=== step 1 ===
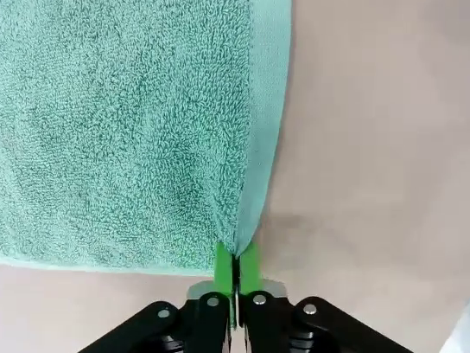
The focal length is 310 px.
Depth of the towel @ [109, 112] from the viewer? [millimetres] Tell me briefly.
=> 135 mm, roughly.
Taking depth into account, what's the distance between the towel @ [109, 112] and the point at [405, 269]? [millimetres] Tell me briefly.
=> ~178 mm
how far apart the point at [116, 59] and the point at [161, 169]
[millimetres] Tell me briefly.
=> Close to 55 mm.
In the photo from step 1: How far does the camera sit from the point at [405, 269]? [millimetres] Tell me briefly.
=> Close to 157 mm.
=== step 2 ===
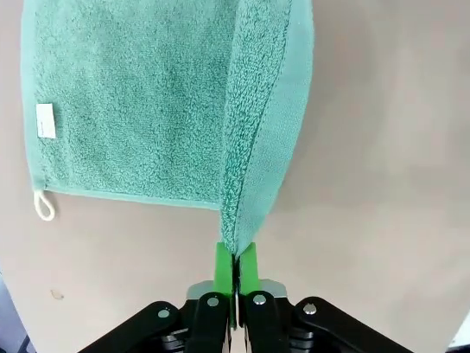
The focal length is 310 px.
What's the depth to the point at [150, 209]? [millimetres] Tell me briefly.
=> Close to 265 mm.
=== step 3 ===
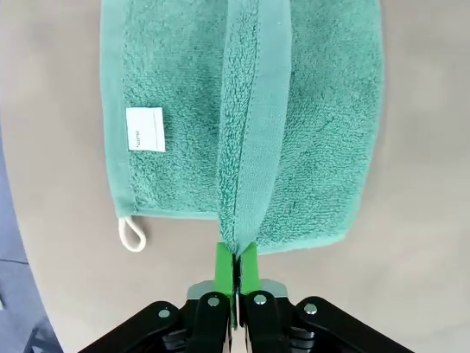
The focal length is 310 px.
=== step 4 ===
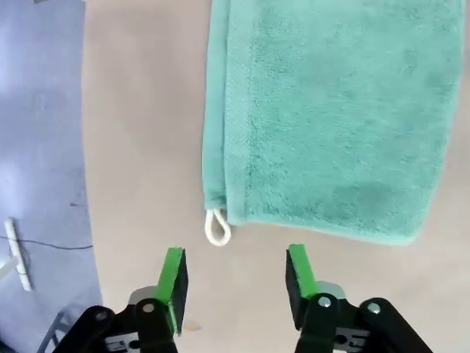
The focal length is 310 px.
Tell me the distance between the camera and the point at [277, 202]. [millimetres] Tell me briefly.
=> Roughly 233 mm from the viewpoint.
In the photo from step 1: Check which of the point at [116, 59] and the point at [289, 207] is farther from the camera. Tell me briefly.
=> That's the point at [289, 207].
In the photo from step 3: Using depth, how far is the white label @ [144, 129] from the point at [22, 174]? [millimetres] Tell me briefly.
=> Straight line: 126 mm.
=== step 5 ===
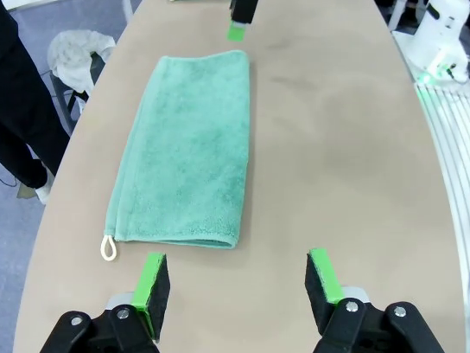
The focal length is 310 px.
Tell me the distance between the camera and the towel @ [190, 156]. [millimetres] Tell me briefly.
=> Roughly 435 mm from the viewpoint.
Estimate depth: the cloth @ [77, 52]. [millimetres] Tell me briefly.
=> Estimated at 1208 mm.
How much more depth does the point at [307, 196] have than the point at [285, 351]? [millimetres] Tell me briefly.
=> The point at [307, 196] is 99 mm farther back.
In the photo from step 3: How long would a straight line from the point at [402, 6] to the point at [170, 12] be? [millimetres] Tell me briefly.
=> About 168 mm apart.
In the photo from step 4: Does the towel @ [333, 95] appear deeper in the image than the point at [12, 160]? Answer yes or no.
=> No
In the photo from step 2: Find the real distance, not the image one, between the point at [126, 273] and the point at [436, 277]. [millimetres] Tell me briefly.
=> About 313 mm apart.
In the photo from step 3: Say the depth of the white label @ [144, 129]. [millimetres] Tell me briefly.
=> Around 216 mm.
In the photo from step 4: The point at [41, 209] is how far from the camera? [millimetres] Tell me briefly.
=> Its depth is about 1386 mm.
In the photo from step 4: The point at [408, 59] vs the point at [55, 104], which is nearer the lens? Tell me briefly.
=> The point at [408, 59] is the nearer one.
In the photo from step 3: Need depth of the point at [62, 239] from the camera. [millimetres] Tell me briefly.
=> Roughly 251 mm from the viewpoint.
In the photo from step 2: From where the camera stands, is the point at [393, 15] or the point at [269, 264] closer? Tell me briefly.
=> The point at [393, 15] is in front.
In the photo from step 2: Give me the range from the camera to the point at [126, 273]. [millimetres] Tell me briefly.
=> Somewhere near 293 mm.
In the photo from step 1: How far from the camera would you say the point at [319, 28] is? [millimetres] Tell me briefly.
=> Around 115 mm.
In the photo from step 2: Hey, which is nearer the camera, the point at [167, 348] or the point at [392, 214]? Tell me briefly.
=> The point at [167, 348] is the nearer one.
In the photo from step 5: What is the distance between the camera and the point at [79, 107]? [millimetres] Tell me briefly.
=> About 1385 mm.
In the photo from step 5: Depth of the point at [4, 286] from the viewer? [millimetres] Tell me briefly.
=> About 1150 mm.
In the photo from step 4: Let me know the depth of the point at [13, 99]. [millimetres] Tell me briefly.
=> It's 1202 mm away.
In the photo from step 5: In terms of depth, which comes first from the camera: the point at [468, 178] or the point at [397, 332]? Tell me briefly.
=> The point at [397, 332] is closer.
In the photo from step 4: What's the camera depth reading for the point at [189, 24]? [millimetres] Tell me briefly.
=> Depth: 201 mm.
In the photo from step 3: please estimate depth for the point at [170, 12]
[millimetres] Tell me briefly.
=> The camera is 188 mm from the point at [170, 12].
